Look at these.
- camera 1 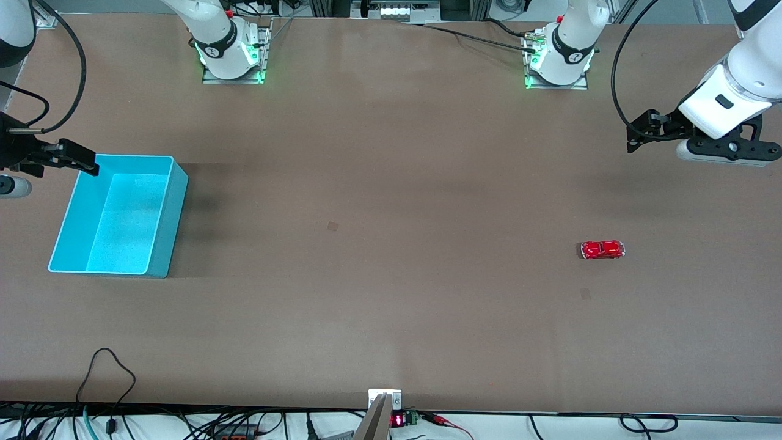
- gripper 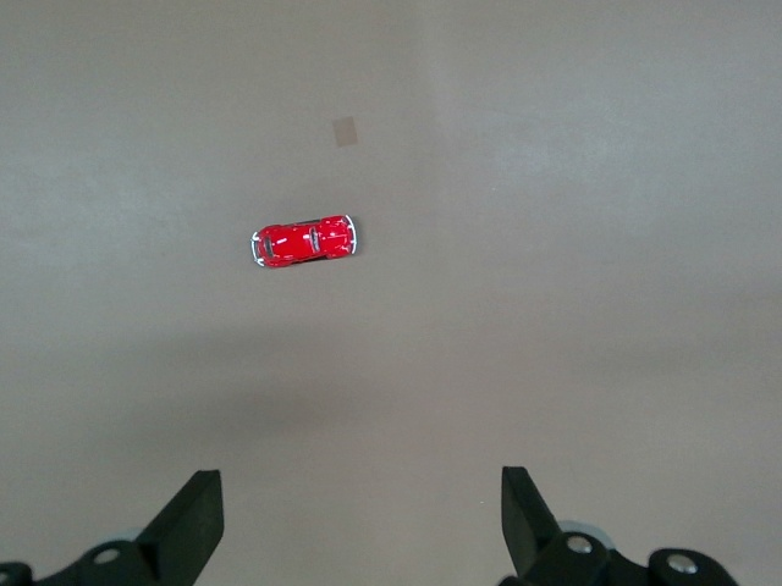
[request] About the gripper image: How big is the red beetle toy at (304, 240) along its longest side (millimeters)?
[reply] That's around 118 mm.
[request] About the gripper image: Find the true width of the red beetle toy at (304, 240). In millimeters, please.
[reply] My estimate is 44 mm.
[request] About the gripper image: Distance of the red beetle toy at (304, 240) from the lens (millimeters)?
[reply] Roughly 520 mm.
